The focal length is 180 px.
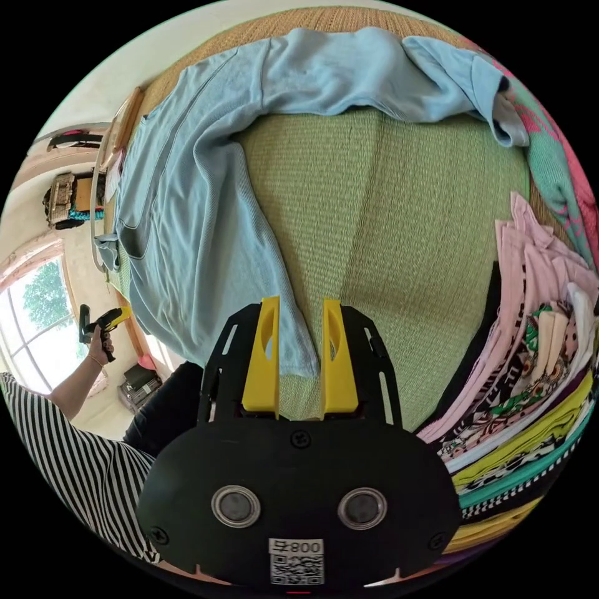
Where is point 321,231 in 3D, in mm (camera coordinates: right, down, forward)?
(20, -78, 179)

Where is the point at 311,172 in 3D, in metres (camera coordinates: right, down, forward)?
(0.010, -0.142, 0.160)

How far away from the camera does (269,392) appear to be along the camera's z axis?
0.064 meters

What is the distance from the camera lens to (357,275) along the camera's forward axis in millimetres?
180

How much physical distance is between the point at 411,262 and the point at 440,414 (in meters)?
0.222

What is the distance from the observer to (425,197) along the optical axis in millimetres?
126

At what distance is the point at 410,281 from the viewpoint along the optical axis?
0.161 metres

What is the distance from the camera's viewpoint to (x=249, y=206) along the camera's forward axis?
19.0 cm

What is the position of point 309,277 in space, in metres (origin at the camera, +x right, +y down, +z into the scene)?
(0.009, -0.030, 0.202)

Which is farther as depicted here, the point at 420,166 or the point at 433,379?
the point at 433,379

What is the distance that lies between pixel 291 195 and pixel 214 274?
0.161 meters

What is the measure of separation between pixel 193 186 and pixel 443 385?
18.95 inches

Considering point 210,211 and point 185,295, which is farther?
point 185,295

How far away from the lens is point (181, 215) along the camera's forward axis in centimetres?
24.1

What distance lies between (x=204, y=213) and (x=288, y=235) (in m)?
0.148

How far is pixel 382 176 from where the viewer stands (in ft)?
0.445

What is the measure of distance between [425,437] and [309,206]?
1.206 feet

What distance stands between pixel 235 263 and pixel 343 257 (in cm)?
14.6

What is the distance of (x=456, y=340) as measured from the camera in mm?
158

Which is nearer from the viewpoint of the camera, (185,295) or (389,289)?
(389,289)

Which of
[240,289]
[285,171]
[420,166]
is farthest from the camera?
[240,289]

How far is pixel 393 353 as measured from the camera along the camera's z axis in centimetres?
19.2

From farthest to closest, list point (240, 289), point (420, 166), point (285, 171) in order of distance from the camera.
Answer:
point (240, 289) → point (285, 171) → point (420, 166)
